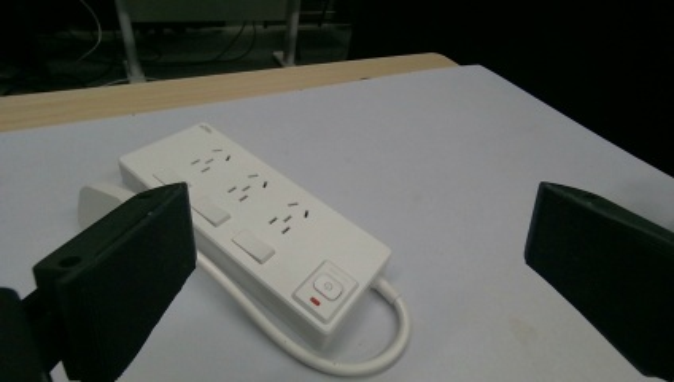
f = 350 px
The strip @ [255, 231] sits 24.7 centimetres from the camera.
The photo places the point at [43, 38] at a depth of 168.9 centimetres.
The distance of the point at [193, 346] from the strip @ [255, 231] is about 8.1 centimetres.
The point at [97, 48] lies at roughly 173.9 centimetres from the camera.
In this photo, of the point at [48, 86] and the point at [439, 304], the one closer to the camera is the point at [439, 304].
